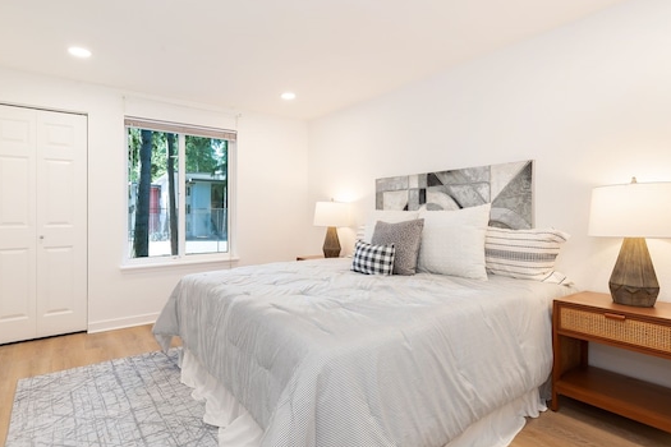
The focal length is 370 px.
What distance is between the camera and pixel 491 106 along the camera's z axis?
289 cm

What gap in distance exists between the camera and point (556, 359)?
2209 millimetres

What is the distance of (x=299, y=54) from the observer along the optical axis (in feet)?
9.16

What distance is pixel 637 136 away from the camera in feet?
7.37

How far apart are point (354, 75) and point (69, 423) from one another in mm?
3139

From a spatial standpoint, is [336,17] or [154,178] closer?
[336,17]

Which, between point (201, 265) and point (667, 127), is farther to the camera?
point (201, 265)

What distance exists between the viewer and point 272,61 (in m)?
2.91

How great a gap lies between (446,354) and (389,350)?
1.09ft

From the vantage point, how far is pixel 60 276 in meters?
3.22

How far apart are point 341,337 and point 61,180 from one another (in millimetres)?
3167

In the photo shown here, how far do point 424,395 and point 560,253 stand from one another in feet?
5.29

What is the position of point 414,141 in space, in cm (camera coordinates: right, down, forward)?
(72, -76, 347)

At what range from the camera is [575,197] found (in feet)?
8.12

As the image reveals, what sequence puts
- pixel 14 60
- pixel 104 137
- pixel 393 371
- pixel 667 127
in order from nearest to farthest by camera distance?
1. pixel 393 371
2. pixel 667 127
3. pixel 14 60
4. pixel 104 137

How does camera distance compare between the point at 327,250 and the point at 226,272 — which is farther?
the point at 327,250

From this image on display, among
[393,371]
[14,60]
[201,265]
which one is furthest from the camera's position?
[201,265]

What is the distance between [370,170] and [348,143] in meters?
0.49

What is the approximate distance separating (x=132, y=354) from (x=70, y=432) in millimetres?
1074

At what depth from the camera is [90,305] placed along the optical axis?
3.37 metres

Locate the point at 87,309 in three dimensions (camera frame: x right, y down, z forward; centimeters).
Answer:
(-233, 81, 336)

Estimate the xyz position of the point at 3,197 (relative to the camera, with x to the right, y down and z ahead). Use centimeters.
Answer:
(-280, -22, 294)

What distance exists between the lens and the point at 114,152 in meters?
3.44
